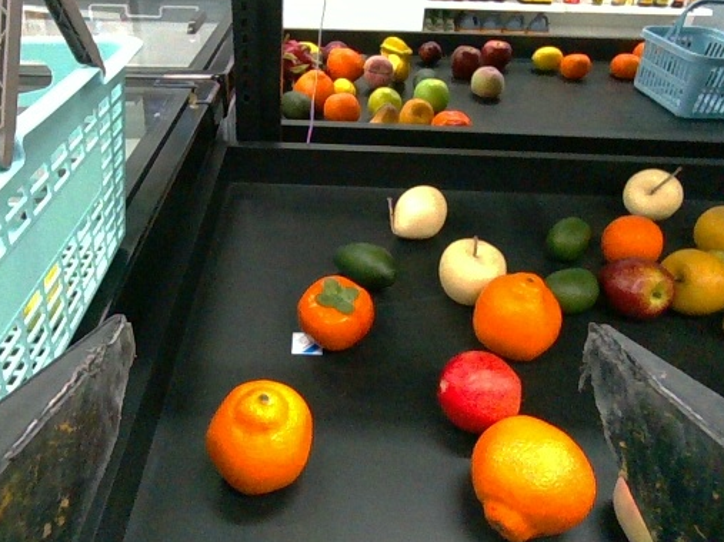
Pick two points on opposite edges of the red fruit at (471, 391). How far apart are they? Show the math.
Physical span ~ 8.0 cm
Opposite edges: (441, 408), (513, 370)
Span in the image = sqrt((513 - 441)**2 + (408 - 370)**2) = 81 px
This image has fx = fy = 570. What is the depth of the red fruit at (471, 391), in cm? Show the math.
Distance = focal length * physical span / span in the image = 570 * 8.0 / 81 = 56.3 cm
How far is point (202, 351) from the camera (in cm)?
65.5
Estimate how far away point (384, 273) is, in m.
0.73
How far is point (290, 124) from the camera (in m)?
1.05
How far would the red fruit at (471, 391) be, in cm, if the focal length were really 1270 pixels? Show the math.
Distance = focal length * physical span / span in the image = 1270 * 8.0 / 81 = 125.4 cm
